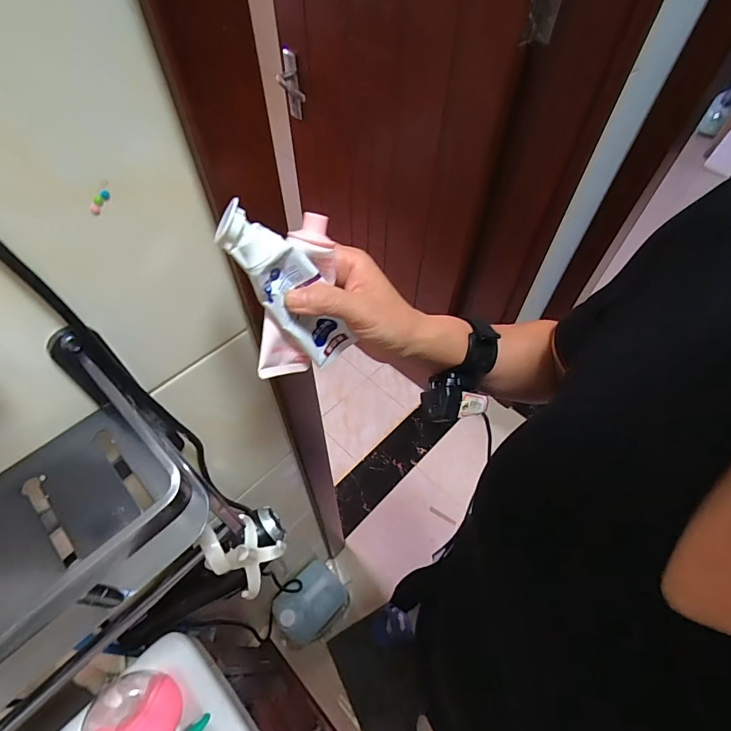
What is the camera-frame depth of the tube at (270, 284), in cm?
29.7
